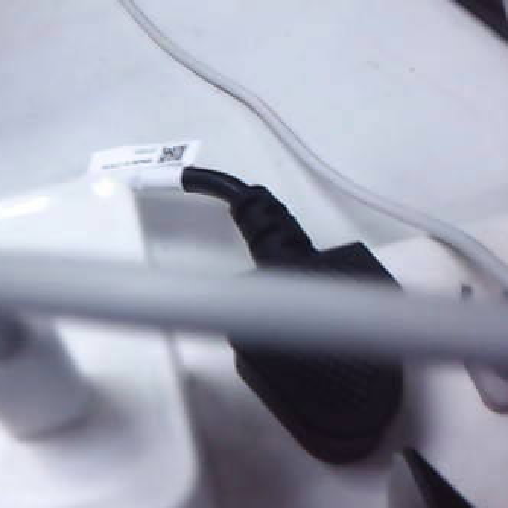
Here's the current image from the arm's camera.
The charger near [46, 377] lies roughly 32 millimetres from the fingertips.
